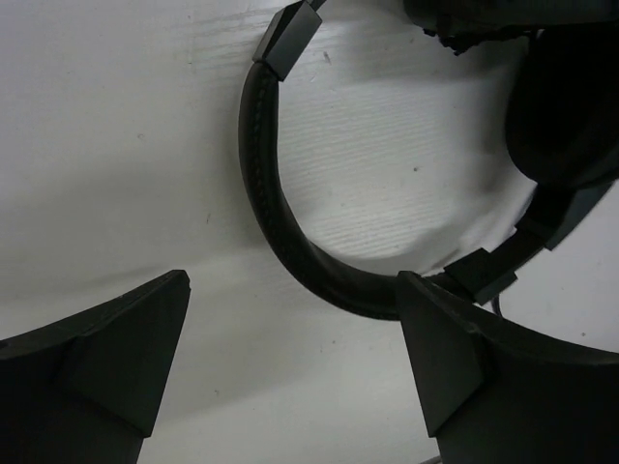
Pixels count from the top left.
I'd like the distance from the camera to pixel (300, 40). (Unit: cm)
13.1 cm
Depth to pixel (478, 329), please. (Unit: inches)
3.4 in
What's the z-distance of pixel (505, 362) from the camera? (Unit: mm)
70 mm
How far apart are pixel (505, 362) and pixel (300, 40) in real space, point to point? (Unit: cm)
11.7 cm
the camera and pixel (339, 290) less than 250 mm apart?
yes
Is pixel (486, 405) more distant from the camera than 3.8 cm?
yes
